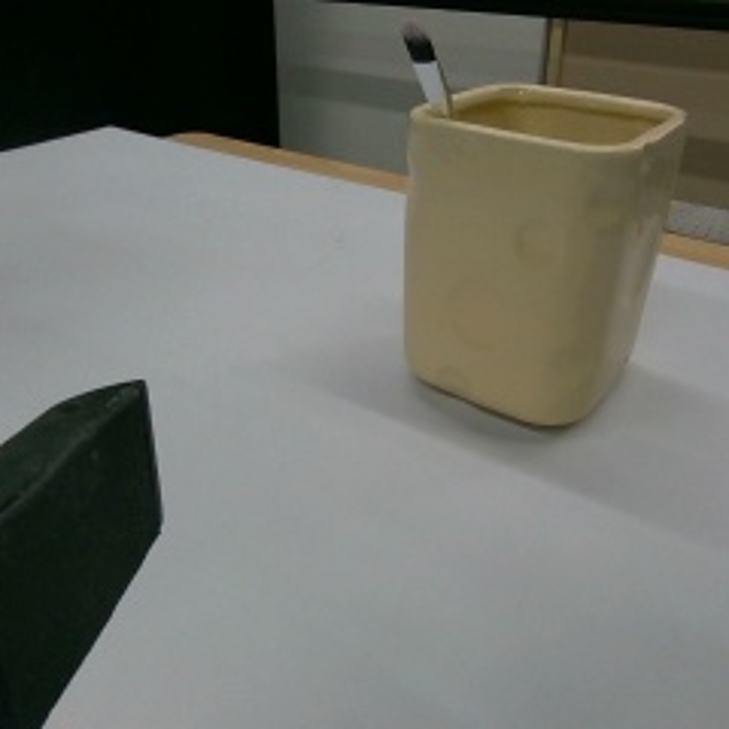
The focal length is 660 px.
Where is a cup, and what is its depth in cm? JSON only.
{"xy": [536, 253], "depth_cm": 21.1}
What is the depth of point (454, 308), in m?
0.242
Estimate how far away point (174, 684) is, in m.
0.166
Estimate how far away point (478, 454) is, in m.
0.243
